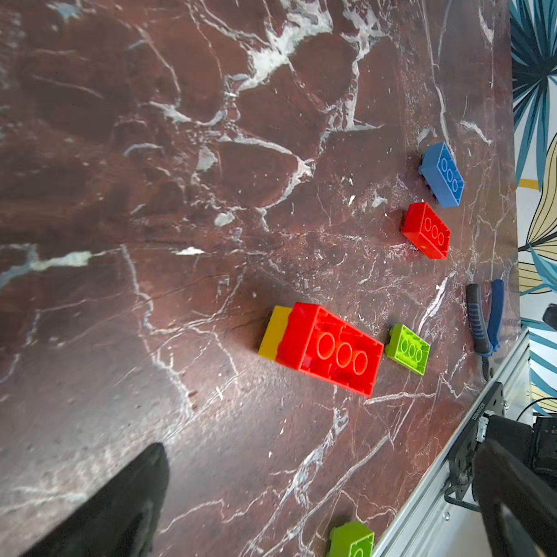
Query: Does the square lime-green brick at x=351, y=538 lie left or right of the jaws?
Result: right
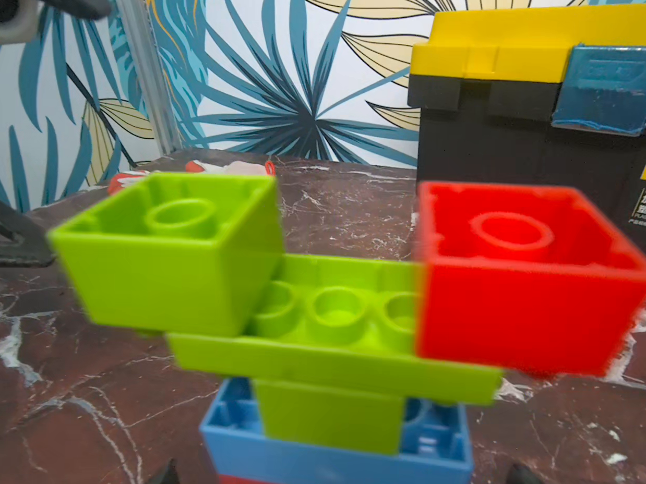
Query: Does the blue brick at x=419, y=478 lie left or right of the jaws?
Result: right
